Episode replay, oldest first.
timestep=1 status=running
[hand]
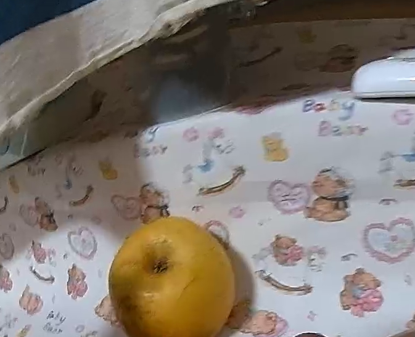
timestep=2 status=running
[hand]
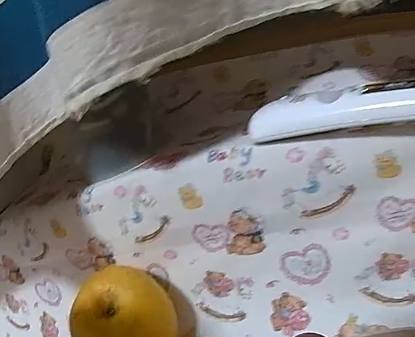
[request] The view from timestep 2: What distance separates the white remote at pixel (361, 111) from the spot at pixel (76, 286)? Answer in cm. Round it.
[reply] 29
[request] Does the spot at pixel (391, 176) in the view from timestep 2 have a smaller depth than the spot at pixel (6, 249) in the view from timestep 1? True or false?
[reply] True.
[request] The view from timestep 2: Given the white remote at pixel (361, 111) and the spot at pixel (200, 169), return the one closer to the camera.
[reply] white remote at pixel (361, 111)
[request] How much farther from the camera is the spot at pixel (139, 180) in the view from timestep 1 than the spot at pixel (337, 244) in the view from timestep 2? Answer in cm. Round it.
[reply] 4
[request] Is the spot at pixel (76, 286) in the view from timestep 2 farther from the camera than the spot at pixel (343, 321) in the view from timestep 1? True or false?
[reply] True.
